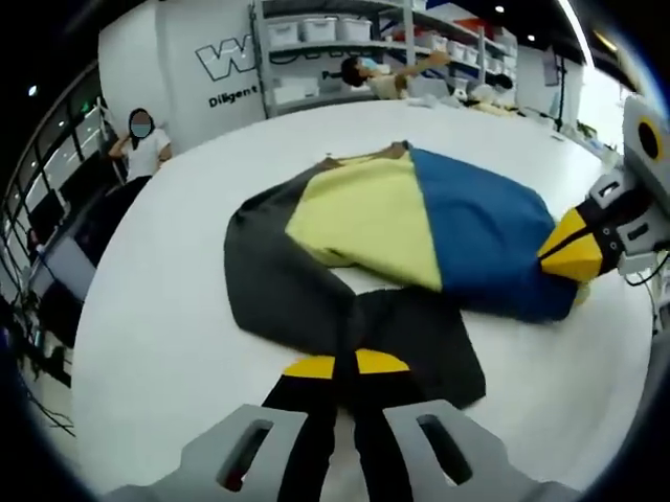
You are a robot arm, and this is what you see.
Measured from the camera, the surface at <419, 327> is 124 mm away.
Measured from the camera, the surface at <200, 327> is 145 mm away.
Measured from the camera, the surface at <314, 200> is 240 mm away.
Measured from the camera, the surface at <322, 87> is 2081 mm away.
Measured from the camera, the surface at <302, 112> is 762 mm away.
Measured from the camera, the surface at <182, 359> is 125 mm away.
